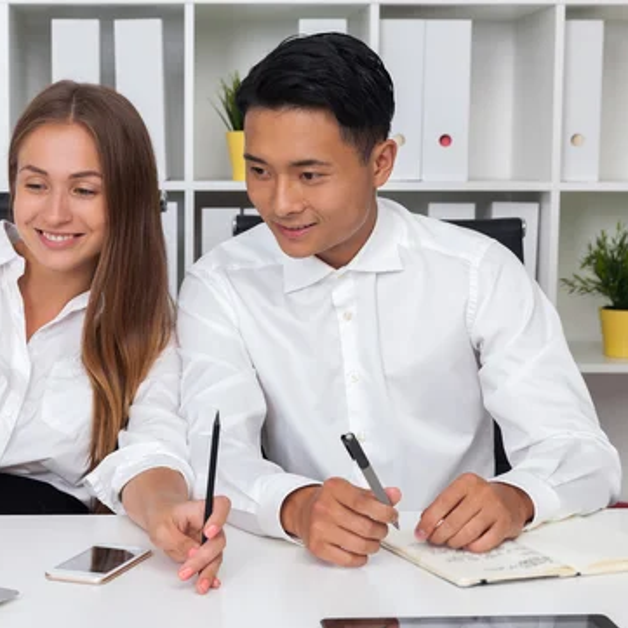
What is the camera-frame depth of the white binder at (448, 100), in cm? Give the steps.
Opposite edges: (448, 20), (444, 181)
Physical size across the view ≈ 35.3 cm
Size in the image = √((448 − 444)² + (181 − 20)²) = 161 px
Focal length ≈ 1190 px
Depth = focal length × physical size / size in the image = 1190 × 35.3 / 161 = 260.9 cm
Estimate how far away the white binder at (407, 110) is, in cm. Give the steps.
Opposite edges: (401, 19), (401, 181)
Physical size across the view ≈ 35.3 cm
Size in the image = 181 − 19 = 162 px
Depth = focal length × physical size / size in the image = 1190 × 35.3 / 162 = 259.3 cm
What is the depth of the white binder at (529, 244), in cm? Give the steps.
Opposite edges: (533, 201), (533, 276)
Physical size across the view ≈ 16.5 cm
Size in the image = 276 − 201 = 75 px
Depth = focal length × physical size / size in the image = 1190 × 16.5 / 75 = 261.8 cm
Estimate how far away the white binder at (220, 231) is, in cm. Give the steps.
Opposite edges: (205, 207), (205, 254)
Physical size across the view ≈ 10.2 cm
Size in the image = 254 − 207 = 47 px
Depth = focal length × physical size / size in the image = 1190 × 10.2 / 47 = 258.3 cm
